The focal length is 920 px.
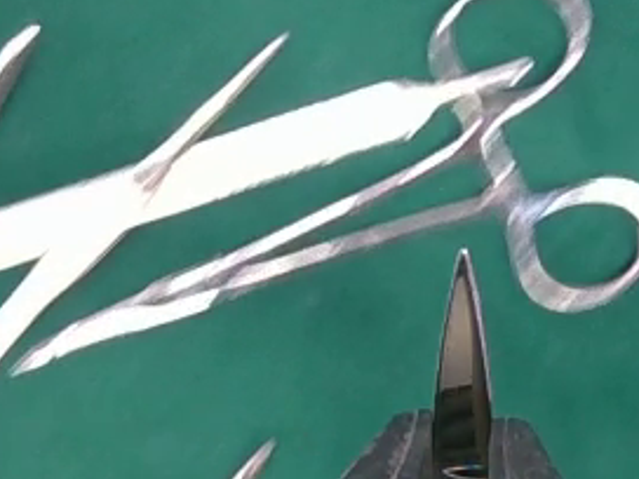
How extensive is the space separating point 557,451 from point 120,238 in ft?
0.324

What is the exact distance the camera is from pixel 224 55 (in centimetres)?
18.0

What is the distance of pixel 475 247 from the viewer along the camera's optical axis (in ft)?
0.598

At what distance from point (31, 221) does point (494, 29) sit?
9.6cm

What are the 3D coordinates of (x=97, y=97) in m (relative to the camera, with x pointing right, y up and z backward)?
(-0.040, 0.026, -0.184)

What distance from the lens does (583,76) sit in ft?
0.569

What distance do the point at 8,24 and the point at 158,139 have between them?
0.106 ft

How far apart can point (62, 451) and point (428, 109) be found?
104mm

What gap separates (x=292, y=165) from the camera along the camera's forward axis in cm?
18.3

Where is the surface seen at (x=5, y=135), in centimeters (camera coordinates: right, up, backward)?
(-5.7, 1.9, -18.8)

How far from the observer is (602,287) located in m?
0.181

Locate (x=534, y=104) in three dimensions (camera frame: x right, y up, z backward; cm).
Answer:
(4.1, 2.6, -17.6)

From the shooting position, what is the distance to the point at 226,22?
0.179m

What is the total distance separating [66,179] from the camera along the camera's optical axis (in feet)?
0.616

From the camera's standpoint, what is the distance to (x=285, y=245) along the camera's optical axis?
0.186 m

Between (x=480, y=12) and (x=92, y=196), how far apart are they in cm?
8.1

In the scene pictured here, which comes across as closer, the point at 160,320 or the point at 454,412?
the point at 454,412

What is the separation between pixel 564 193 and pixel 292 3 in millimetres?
62

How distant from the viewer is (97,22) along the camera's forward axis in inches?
7.14

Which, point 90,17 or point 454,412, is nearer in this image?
point 454,412

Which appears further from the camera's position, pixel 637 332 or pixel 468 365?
pixel 637 332
